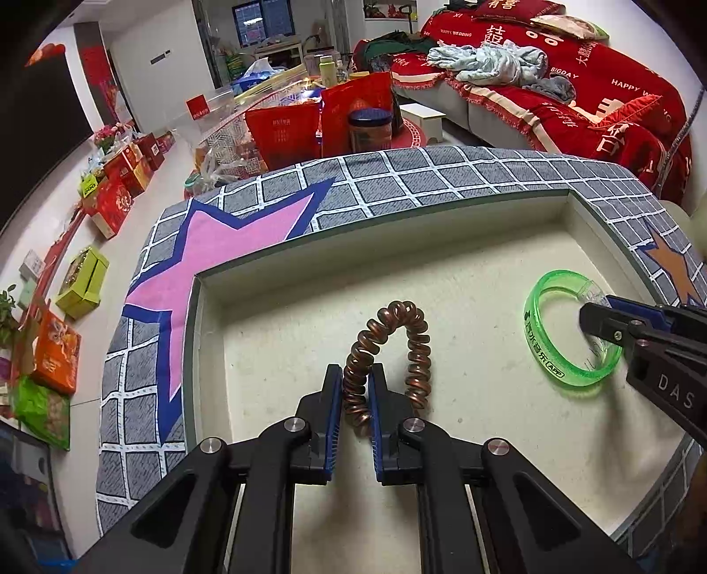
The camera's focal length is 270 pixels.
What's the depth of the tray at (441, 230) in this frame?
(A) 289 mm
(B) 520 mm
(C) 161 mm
(C) 161 mm

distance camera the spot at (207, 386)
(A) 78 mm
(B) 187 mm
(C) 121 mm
(C) 121 mm

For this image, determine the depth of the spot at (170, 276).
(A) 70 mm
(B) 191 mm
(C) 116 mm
(B) 191 mm

